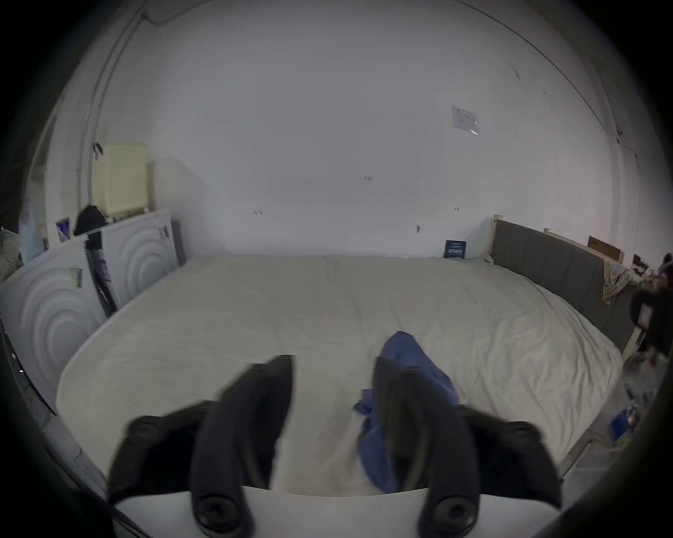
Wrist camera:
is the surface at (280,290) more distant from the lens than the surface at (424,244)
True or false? false
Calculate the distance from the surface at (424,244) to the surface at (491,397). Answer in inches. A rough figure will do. 41 inches
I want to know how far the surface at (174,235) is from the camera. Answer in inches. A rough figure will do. 45 inches
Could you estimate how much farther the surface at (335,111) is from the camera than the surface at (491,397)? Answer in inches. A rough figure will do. 24 inches
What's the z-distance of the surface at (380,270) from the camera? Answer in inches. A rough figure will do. 37 inches
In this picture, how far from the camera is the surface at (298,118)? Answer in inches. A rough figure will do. 36 inches
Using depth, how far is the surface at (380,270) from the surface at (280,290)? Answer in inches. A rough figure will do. 19 inches
